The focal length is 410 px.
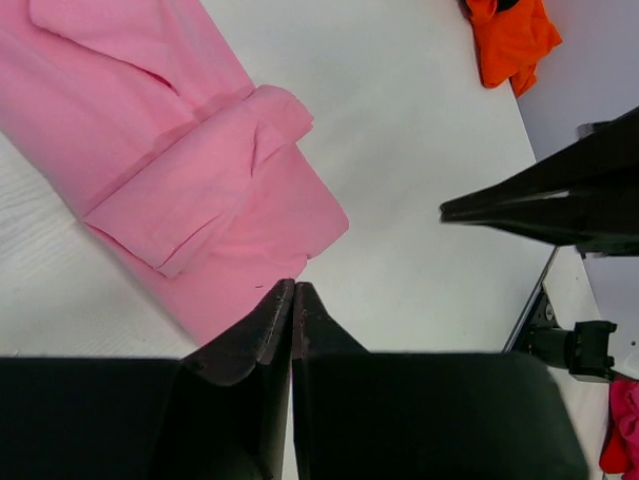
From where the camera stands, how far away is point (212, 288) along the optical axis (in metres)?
0.31

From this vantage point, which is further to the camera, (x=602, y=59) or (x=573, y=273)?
(x=573, y=273)

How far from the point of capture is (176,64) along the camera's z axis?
1.041ft

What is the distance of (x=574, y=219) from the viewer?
19.8 centimetres

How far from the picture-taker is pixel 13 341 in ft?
0.79

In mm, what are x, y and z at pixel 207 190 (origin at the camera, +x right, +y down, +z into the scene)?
(-80, -35, 291)

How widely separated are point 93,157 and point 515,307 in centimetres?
62.8

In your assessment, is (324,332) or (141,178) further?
(141,178)

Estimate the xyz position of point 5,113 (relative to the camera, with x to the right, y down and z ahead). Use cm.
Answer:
(-19.2, -7.7, 24.6)

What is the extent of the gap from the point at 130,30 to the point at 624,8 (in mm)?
690

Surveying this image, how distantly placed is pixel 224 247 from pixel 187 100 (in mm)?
120

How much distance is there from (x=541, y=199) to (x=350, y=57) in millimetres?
307

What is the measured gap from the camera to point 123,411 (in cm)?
3.1

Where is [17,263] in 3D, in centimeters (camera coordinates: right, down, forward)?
(-18.4, 1.4, 24.5)

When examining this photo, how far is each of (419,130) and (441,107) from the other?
0.07 m

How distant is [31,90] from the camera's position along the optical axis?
0.834 ft

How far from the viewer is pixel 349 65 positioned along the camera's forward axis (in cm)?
44.5

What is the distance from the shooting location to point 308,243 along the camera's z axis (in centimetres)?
37.9

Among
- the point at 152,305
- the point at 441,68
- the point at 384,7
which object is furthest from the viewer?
the point at 441,68

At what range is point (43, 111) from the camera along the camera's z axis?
258mm

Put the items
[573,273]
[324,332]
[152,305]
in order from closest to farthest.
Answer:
1. [324,332]
2. [152,305]
3. [573,273]

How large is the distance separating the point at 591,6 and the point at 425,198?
1.398 feet

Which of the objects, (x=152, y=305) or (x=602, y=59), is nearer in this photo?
(x=152, y=305)
